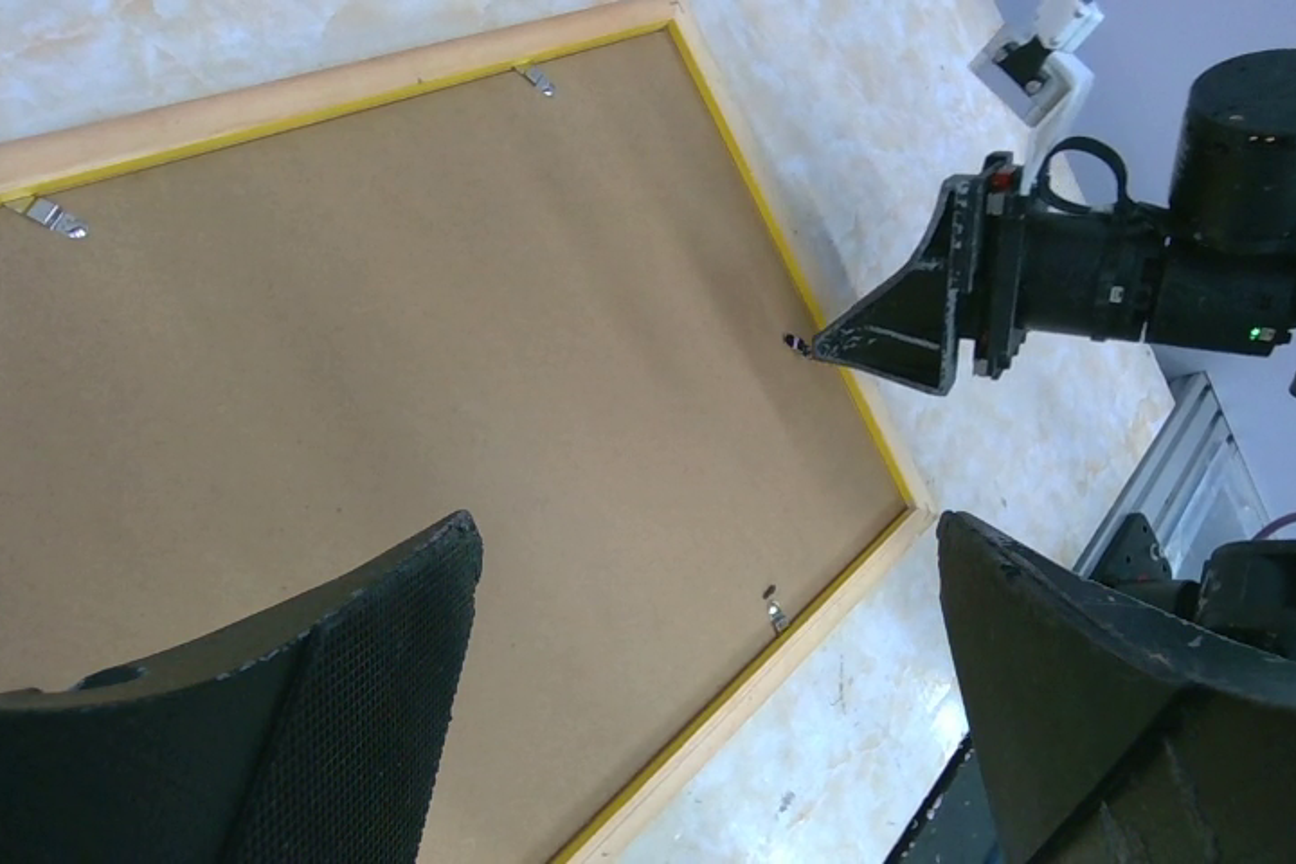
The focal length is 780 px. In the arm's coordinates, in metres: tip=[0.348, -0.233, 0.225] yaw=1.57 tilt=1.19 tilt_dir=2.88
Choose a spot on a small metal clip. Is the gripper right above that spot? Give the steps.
Small metal clip: at (36, 207)
Where the gripper would land: (432, 580)
Offset right in the picture ~ -0.144 m
Offset up in the picture ~ 0.118 m
Picture right, in the arm's axes = (cos(yaw), sin(yaw)) = (cos(1.57), sin(1.57)) = (0.001, 1.000)
Picture up, in the arm's axes = (-sin(yaw), cos(yaw)) = (-1.000, 0.001)
Move = offset right * picture right + offset up * picture up = -0.144 * (0.001, 1.000) + 0.118 * (-1.000, 0.001) = (-0.118, -0.144) m
Target = tip + move = (0.348, -0.233) + (-0.118, -0.144) = (0.230, -0.377) m
Length of the move = sqrt((-0.118)**2 + (-0.144)**2) = 0.186 m
Lined up (within 0.02 m)? 0.186 >= 0.02, so no
